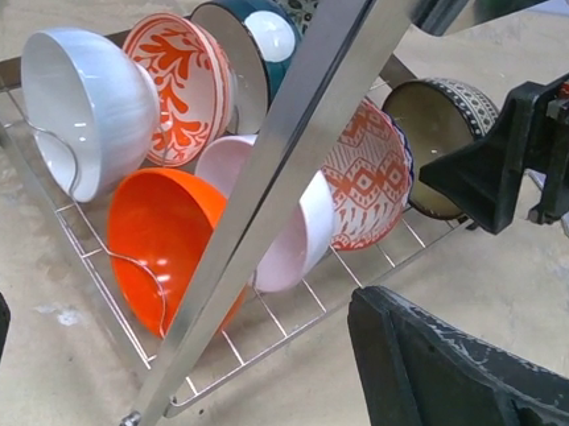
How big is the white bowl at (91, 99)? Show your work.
True span ≈ 10.1 cm
Edges: (65, 28), (118, 180)
Apparent span = sqrt((118 - 65)^2 + (180 - 28)^2) = 161 px
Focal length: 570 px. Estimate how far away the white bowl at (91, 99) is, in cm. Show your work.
Distance from the camera = focal length * true span / apparent span = 570 * 10.1 / 161 = 35.8 cm
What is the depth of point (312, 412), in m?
0.411
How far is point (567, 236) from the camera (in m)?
0.578
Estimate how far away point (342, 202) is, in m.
0.399
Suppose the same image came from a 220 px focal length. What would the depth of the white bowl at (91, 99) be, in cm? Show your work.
Distance from the camera = focal length * true span / apparent span = 220 * 10.1 / 161 = 13.8 cm
